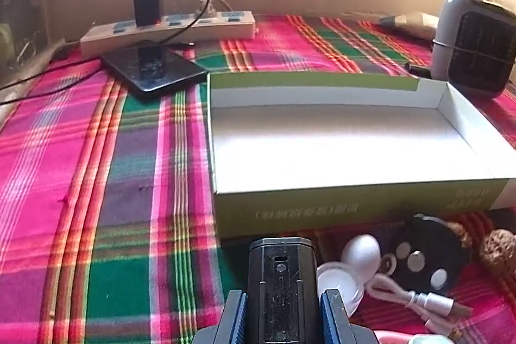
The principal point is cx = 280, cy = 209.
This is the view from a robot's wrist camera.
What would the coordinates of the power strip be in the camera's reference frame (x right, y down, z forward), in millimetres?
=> -148, -251, 388
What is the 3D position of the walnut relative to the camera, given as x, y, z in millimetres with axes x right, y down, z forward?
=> 133, 22, 173
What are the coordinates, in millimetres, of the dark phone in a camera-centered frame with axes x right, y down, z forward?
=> -138, -158, 319
